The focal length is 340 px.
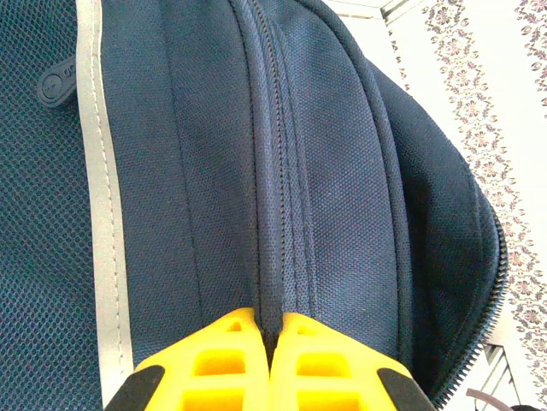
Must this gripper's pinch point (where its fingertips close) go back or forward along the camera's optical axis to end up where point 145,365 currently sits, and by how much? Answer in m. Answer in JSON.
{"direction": "back", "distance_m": 0.030}

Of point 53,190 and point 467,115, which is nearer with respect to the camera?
point 53,190

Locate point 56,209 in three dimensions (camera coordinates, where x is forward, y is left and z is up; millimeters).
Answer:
(113, 72, 0)

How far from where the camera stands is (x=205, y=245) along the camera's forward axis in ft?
0.336

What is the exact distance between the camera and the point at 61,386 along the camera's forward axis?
0.338 feet

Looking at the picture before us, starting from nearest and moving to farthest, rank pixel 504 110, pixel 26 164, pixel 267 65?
pixel 267 65
pixel 26 164
pixel 504 110

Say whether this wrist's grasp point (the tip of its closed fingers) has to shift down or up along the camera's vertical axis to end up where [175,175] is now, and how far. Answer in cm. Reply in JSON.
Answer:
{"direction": "up", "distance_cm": 4.5}

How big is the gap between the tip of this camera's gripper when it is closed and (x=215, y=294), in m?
0.020

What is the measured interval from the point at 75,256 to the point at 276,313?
7.2cm

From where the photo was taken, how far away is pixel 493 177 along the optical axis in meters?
0.629

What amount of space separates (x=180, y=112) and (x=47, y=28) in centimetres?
6.9

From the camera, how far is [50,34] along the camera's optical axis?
0.412ft

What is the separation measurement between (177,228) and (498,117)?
683 mm

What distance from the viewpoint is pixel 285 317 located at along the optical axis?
0.281ft

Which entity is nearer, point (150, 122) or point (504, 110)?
point (150, 122)

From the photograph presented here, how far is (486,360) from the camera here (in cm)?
66.4

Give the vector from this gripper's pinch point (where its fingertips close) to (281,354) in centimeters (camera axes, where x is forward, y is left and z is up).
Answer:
(-2.6, -0.2, 0.5)

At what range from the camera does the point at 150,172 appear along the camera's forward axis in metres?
0.109

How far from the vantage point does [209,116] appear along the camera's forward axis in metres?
0.100

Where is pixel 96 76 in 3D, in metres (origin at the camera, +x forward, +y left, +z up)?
(0.112, 0.058, 0.044)

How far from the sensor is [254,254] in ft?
0.267

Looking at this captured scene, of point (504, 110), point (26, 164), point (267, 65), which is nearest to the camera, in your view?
point (267, 65)

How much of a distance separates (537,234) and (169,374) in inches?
29.14

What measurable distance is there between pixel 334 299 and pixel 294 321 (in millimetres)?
23

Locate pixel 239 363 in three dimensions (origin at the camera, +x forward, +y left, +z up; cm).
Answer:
(7.1, 0.6, -3.3)

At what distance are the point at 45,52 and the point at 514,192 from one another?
723 millimetres

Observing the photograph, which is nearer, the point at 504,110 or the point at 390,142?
the point at 390,142
